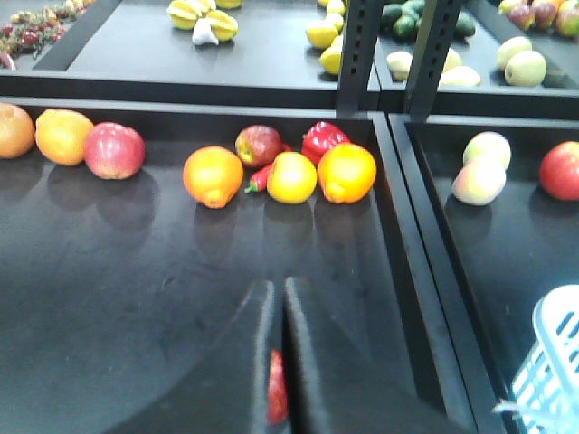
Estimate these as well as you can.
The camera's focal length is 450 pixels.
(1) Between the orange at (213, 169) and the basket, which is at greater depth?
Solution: orange
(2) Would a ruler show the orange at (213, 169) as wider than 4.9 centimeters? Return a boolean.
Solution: True
